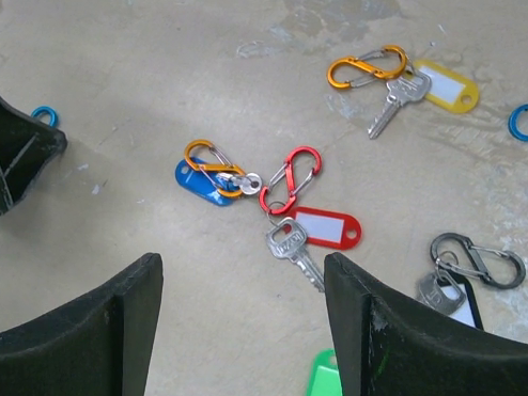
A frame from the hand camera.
Q: Which direction word would guide someone correctly about where the green tag at 321,391 is relative to the yellow tag at 451,88, left or right?
A: Left
Q: If the picture were gradually cropped from its right side, which of the black-and-white tag at 457,309 or the red clip at 292,178 would survive longer?
A: The red clip
Q: Cropping slivers off the image's upper edge, which object is lost sooner, the orange clip at 215,167 or the black-and-white tag at 457,309?
A: The orange clip
Q: As a shutter curtain closes across the frame starting from the right, which is hidden last, the red tag at 326,227 or the blue tag at 197,181?
A: The blue tag
Q: Viewing this image upside down (turned, not mirrored), which side of the green tag at 321,391 is the orange clip at 215,167 on, right or left?
A: Right
Q: If the photo is rotated 90 degrees clockwise, which ends up farther left: the yellow tag at 451,88 or the black-and-white tag at 457,309?
A: The black-and-white tag
